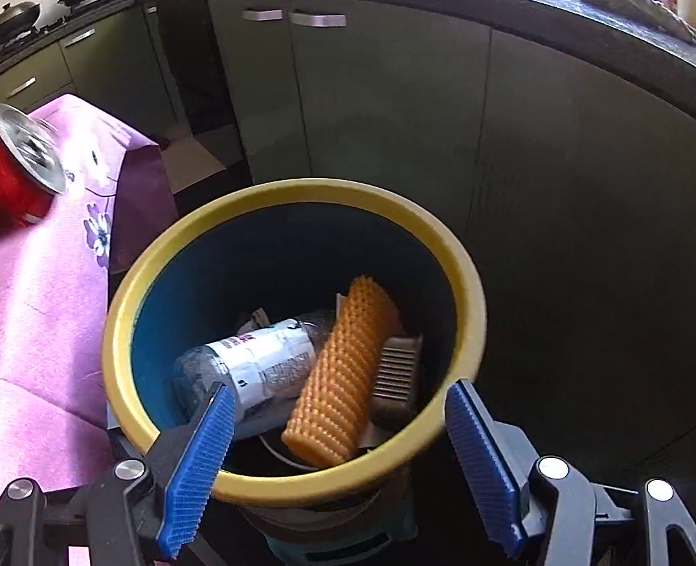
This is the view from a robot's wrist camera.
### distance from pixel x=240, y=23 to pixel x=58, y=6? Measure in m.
1.512 meters.

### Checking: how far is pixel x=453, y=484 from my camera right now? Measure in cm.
73.1 centimeters.

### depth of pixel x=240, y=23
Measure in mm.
710 millimeters.

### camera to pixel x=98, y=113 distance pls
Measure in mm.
402 millimeters.

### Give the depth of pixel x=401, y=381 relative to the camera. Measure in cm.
24.4 centimeters.

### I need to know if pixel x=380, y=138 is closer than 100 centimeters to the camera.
Yes.

